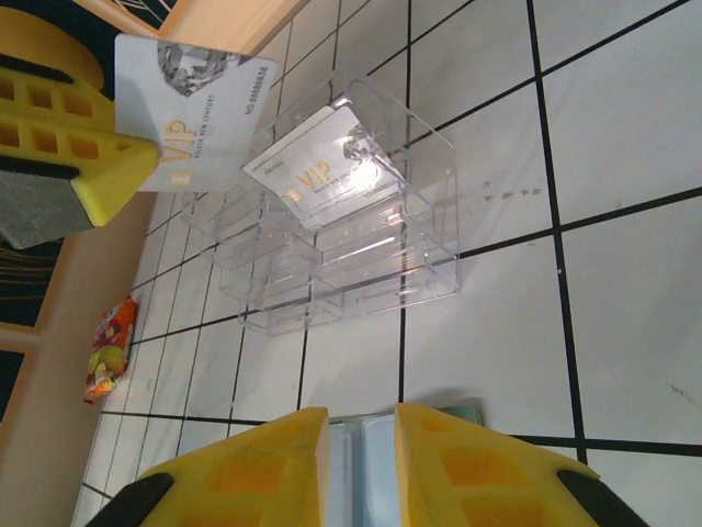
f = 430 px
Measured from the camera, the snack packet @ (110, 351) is 0.623m away.
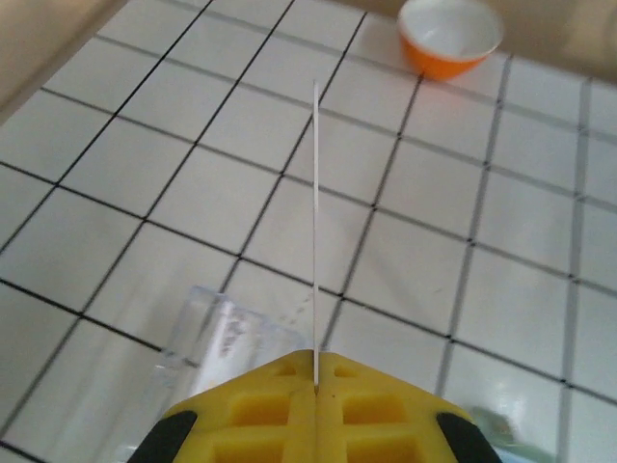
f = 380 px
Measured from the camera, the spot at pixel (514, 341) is 0.330m away.
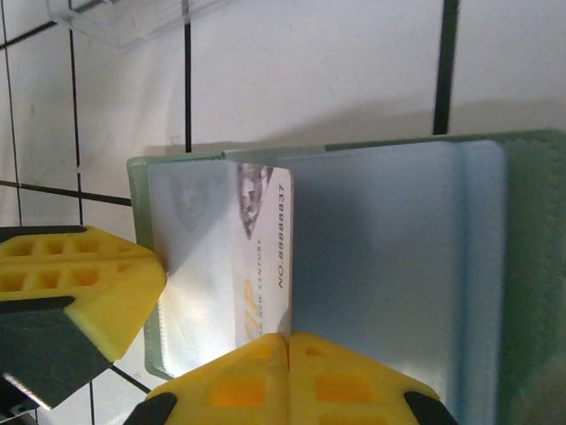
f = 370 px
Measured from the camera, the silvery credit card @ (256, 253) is 0.103m away.
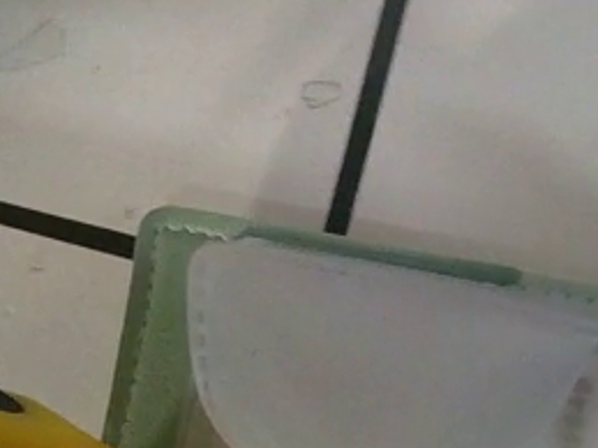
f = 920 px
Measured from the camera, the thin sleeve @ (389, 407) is 0.114m away.
